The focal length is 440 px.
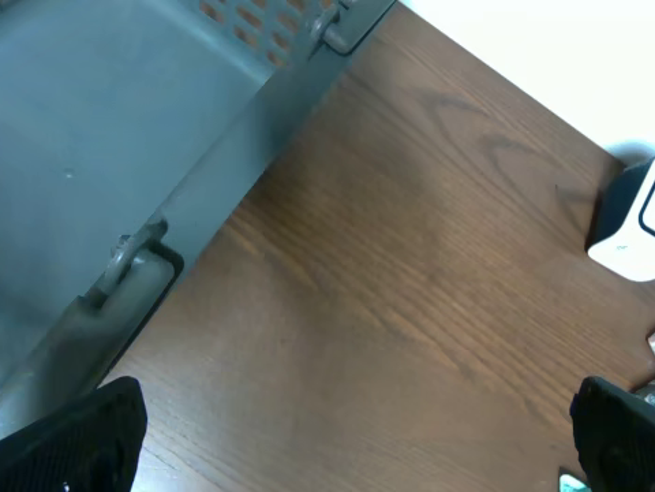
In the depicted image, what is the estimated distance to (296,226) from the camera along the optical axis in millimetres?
421

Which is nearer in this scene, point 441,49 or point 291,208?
point 291,208

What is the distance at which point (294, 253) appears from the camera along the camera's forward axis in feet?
1.36

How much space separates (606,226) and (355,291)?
317mm

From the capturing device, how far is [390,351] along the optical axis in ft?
1.37

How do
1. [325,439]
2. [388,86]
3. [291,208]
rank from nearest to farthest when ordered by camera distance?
[325,439] → [291,208] → [388,86]

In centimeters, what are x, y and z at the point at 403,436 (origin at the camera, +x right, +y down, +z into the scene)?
(7.0, 17.6, 40.3)

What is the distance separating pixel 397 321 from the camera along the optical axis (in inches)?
16.81

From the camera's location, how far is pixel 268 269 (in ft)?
1.33

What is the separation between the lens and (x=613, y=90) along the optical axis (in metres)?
0.49

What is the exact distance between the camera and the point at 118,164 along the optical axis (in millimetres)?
391

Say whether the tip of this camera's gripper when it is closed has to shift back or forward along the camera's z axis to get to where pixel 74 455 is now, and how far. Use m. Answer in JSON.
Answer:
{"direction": "back", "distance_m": 0.020}

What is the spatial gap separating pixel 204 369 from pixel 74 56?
0.975 feet

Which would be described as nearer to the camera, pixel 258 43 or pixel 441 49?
pixel 258 43

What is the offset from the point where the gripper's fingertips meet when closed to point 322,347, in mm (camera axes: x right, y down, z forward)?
(-9, 58, 307)

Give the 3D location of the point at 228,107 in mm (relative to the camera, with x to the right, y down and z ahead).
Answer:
(-94, -132, 430)

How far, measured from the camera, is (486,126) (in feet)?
1.68

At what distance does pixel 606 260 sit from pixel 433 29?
347 millimetres

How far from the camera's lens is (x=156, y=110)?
1.348 feet

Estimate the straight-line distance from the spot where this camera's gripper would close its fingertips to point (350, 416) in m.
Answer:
0.32

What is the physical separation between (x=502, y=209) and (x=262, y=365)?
0.31 m

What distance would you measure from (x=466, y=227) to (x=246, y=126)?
33.4cm

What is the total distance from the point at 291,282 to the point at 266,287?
0.02m

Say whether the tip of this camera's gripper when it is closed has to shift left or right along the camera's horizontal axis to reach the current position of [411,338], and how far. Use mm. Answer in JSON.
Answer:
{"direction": "right", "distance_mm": 77}

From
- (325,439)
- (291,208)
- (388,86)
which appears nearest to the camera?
(325,439)

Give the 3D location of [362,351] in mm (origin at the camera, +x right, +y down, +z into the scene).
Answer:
(33, 98, 411)

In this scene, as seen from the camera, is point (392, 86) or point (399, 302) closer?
point (399, 302)
